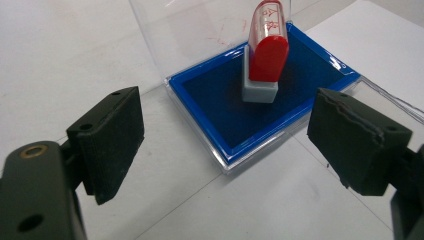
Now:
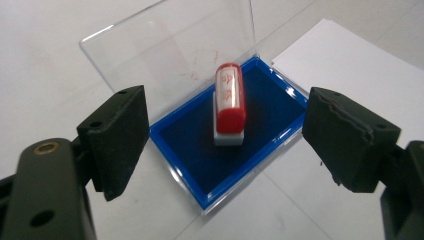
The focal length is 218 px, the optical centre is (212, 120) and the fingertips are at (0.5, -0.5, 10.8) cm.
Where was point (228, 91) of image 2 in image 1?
[270, 22]
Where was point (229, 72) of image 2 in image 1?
[271, 7]
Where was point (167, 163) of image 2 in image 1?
[188, 115]
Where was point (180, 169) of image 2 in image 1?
[203, 121]
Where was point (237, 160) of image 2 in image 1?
[267, 117]
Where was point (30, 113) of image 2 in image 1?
[47, 61]
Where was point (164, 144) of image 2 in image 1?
[187, 95]
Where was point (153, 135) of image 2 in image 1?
[175, 87]
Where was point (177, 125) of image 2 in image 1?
[202, 78]
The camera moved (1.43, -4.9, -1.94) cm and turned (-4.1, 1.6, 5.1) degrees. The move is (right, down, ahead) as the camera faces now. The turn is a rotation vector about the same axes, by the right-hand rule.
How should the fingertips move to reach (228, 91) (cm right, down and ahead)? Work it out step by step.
In image 1: (270, 22)
Lens distortion: small
With the camera's turn undone = (270, 22) rotated by (4.1, -1.6, -5.1) degrees = (256, -1)
Shift in y = -1 − 91 = -92 px
Pixels from centre = -1 − 120 = -121 px
Depth = (focal length × move down − pixels from centre × move ahead) / shift = (218 × (-4.9) − (-121) × (-1.94)) / (-92) = (-1068.2 − 234.74) / (-92) = -1302.94 / (-92) = 14.2 cm
Right of the camera = (x − centre x) × depth / focal length = (228 − 212) × 14.2 / 218 = 1.0 cm
Down from the camera = (y − centre y) × depth / focal length = (91 − 120) × 14.2 / 218 = -1.9 cm
Offset = (right, down, depth) − fingertips = (1.0, -1.9, 14.2) − (0.5, -0.5, 10.8) = (0.5, -1.4, 3.4) cm
Between the fingers? no
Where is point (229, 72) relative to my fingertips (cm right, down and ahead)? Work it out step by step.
In image 1: (271, 7)
Lens distortion: small
With the camera's turn undone = (271, 7) rotated by (4.1, -1.6, -5.1) degrees = (256, -18)
Shift in y = -18 − 72 = -90 px
Pixels from centre = -18 − 120 = -138 px
Depth = (focal length × move down − pixels from centre × move ahead) / shift = (218 × (-4.9) − (-138) × (-1.94)) / (-90) = (-1068.2 − 267.72) / (-90) = -1335.92 / (-90) = 14.8 cm
Right of the camera = (x − centre x) × depth / focal length = (229 − 212) × 14.8 / 218 = 1.2 cm
Down from the camera = (y − centre y) × depth / focal length = (72 − 120) × 14.8 / 218 = -3.3 cm
Offset = (right, down, depth) − fingertips = (1.2, -3.3, 14.8) − (0.5, -0.5, 10.8) = (0.7, -2.8, 4.0) cm
Between the fingers? no
